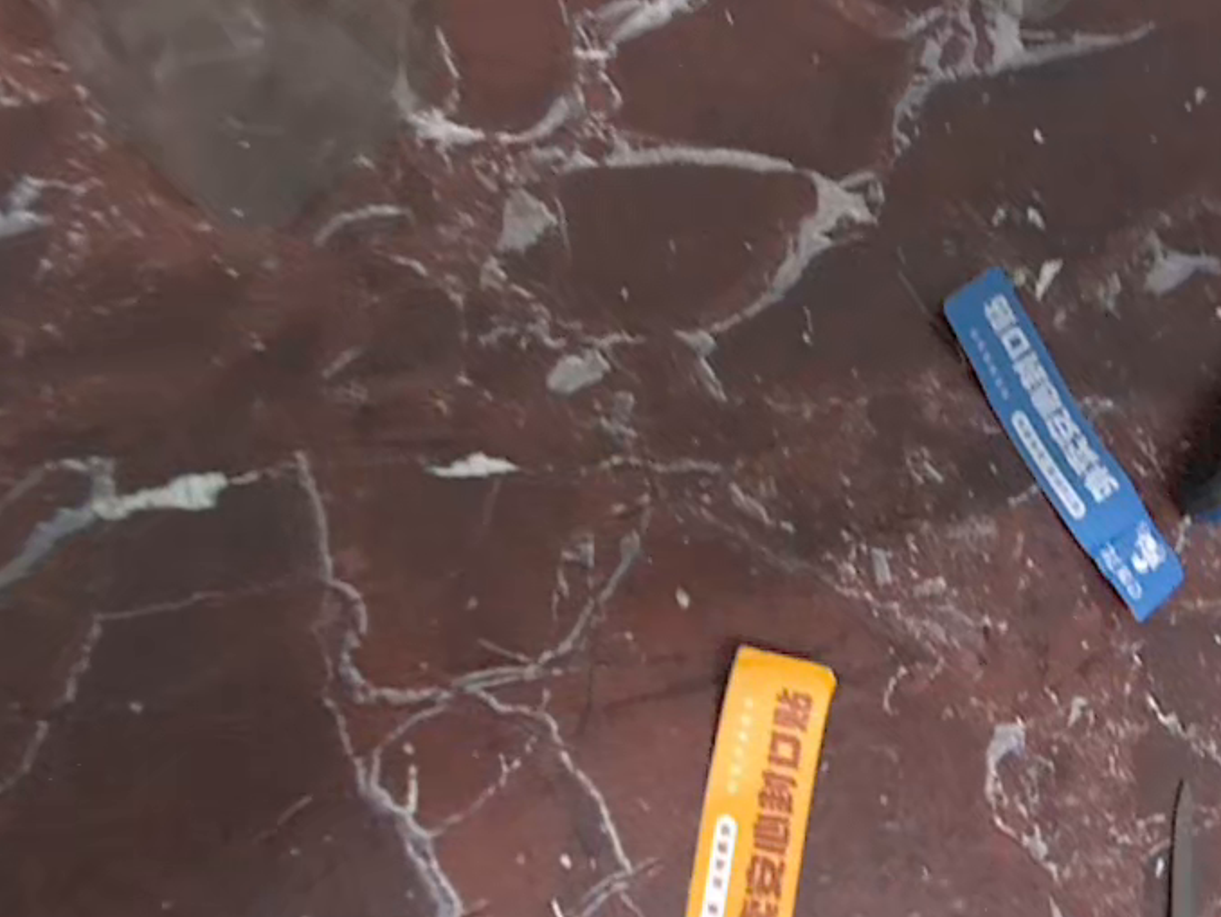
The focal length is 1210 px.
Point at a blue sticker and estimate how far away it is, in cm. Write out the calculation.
Position in the image: (1002, 343)
Edge pixels: (967, 287), (1158, 605)
Apparent span = sqrt((1158 - 967)^2 + (605 - 287)^2) = 371 px
Real span: about 8.0 cm
Distance from the camera = focal length * real span / apparent span = 1210 * 8.0 / 371 = 26.1 cm
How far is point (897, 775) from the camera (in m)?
0.246
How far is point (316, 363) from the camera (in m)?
0.231
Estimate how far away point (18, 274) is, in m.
0.218
